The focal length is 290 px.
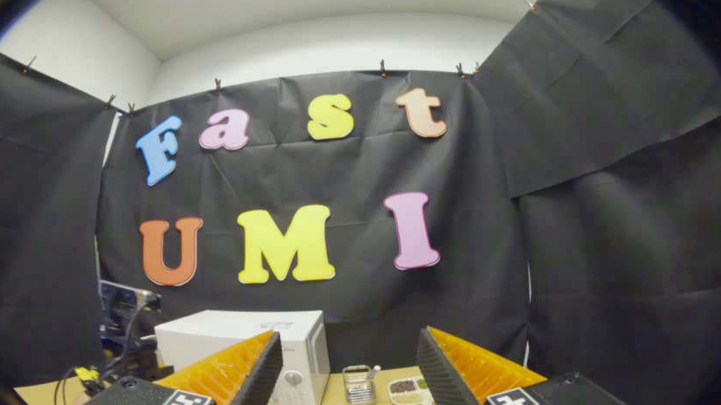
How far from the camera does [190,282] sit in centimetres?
86.2

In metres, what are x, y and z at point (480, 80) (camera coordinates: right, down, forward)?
(0.557, -0.647, 1.084)

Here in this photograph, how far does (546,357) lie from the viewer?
67.2 centimetres

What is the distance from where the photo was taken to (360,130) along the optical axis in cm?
108.2

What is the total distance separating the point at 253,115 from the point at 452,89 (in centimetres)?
89.1

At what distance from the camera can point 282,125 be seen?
109.1 cm

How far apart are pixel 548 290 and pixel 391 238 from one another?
60.5 centimetres

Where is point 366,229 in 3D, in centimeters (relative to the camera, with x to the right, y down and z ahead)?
(2.2, 10.6, 96.2)

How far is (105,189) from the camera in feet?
2.732

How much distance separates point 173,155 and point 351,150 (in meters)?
0.763

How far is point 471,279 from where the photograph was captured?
0.911 meters

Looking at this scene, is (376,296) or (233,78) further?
(233,78)

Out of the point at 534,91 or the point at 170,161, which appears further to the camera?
the point at 170,161

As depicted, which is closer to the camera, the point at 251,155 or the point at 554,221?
the point at 554,221

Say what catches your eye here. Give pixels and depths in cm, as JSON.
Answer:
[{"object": "microwave", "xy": [305, 361], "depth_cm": 50.1}, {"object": "basket", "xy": [357, 385], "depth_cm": 56.3}, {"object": "dish", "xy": [412, 392], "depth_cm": 54.7}]

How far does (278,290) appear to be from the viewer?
88.9cm

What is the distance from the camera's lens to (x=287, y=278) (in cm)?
90.3

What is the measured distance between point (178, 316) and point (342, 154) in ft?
3.144
